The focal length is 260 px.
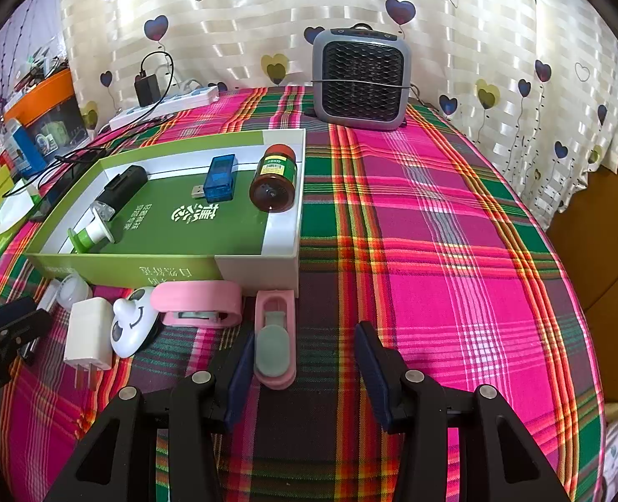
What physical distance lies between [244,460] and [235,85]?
24.11 inches

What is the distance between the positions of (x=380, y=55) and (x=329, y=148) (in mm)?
132

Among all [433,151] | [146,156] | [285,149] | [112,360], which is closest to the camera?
[112,360]

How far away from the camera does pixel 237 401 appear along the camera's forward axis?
0.233ft

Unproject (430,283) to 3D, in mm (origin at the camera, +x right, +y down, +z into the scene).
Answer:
(74, 19, 143)

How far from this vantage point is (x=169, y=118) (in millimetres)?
366

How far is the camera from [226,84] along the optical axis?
462 millimetres

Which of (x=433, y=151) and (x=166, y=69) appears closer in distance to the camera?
(x=433, y=151)

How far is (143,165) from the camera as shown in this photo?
21.9 cm

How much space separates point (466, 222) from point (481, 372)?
0.121 meters

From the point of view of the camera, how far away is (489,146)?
19.65 inches

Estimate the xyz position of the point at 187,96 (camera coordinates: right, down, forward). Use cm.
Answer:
(-23.3, -30.4, 39.2)

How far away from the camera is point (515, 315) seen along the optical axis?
0.124 metres

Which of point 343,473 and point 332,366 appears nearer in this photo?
point 343,473

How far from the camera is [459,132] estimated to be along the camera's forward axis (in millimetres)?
333

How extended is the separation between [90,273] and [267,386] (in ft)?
0.450

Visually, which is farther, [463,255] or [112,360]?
[463,255]

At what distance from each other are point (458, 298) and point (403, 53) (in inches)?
10.37

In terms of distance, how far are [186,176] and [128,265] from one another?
12.9 cm

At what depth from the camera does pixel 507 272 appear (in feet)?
0.483

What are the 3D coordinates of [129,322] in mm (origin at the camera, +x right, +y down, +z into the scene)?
(-89, 35, 102)

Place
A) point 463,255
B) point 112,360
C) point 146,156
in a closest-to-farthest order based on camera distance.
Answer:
1. point 112,360
2. point 463,255
3. point 146,156

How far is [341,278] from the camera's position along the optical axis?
0.145 m
